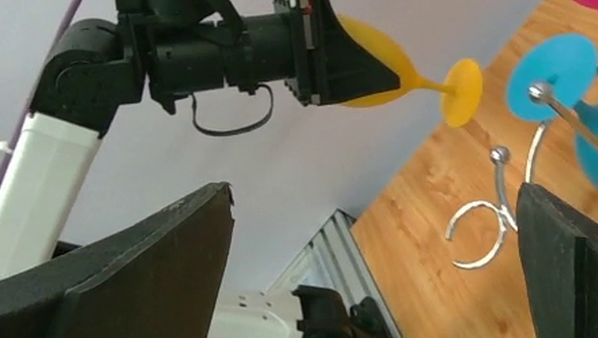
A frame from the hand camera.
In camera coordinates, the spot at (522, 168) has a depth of 0.706 metres.
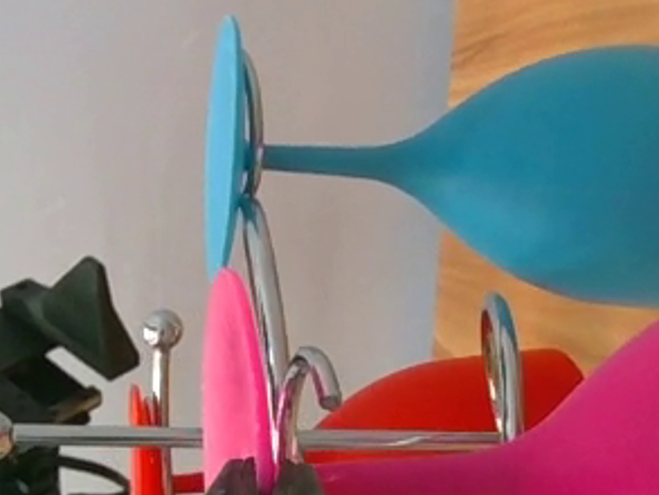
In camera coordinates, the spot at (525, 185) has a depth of 0.275 metres.
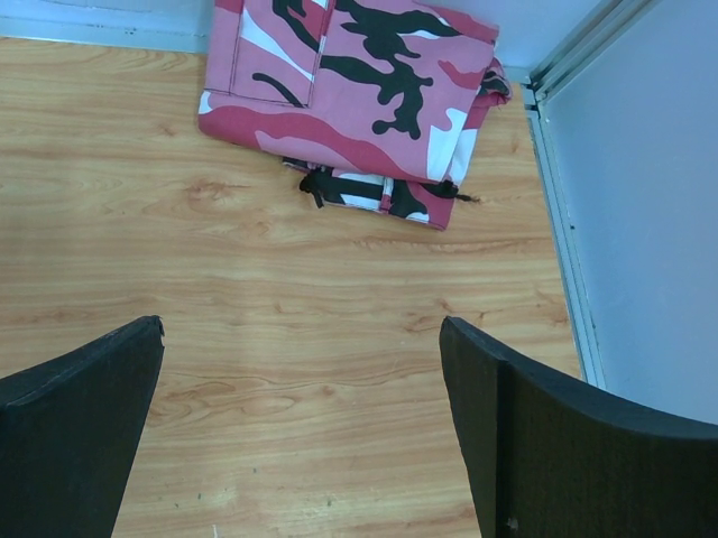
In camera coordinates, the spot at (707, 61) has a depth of 0.449 metres.
